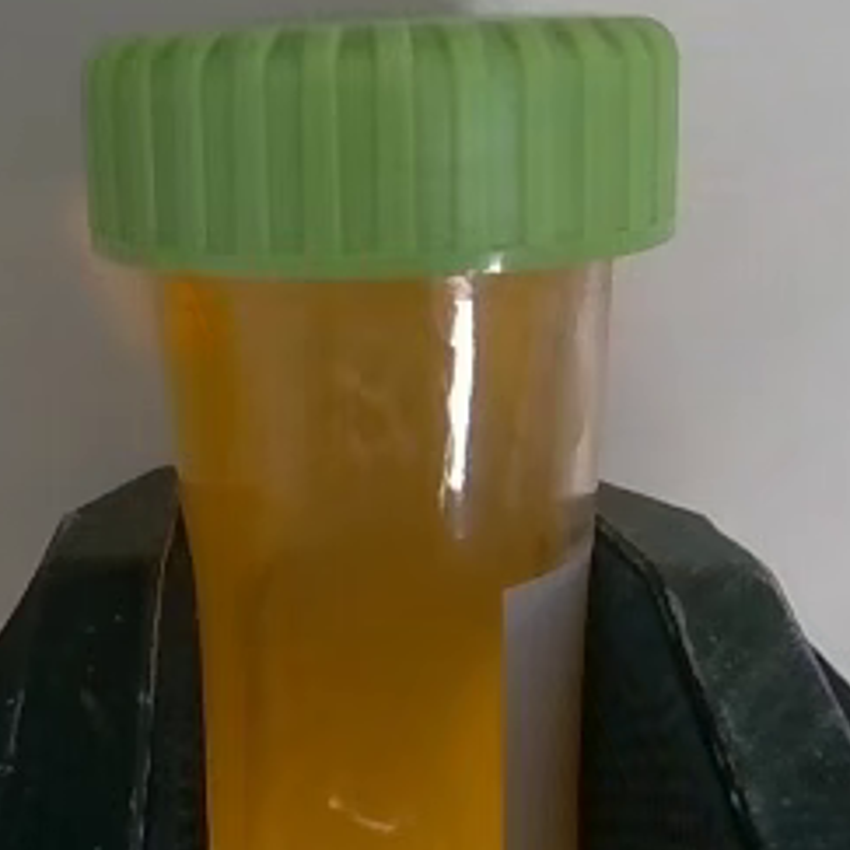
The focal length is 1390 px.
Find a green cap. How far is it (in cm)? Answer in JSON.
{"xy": [313, 148], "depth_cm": 7.1}
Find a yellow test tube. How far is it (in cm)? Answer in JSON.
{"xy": [376, 218], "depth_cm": 7.1}
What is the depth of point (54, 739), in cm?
6.7
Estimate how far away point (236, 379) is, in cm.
7.9
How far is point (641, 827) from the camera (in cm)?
7.5
